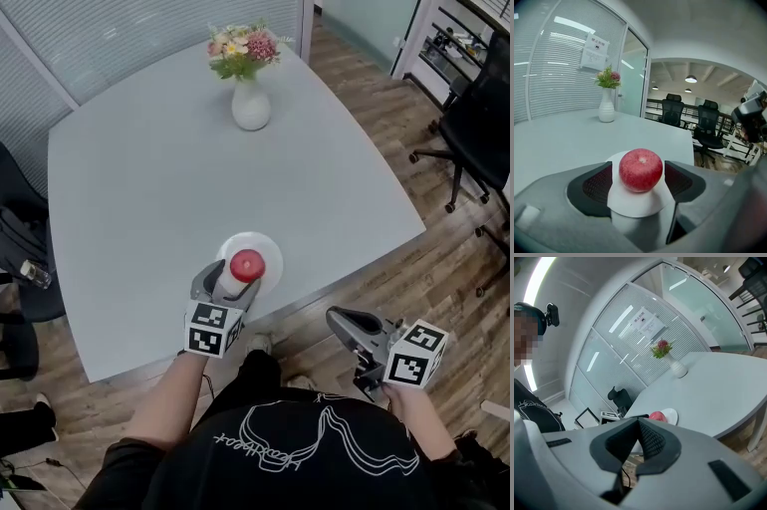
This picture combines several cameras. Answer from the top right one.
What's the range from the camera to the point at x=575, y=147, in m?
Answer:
Roughly 0.188 metres.
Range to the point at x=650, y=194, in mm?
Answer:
I'd estimate 100 millimetres.
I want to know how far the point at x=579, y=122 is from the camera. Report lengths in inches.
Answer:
About 14.7 inches.
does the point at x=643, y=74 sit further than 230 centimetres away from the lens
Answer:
No
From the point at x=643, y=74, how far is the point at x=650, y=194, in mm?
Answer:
Looks like 2231 millimetres.
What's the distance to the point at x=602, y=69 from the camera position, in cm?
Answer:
Depth: 77.8 centimetres.
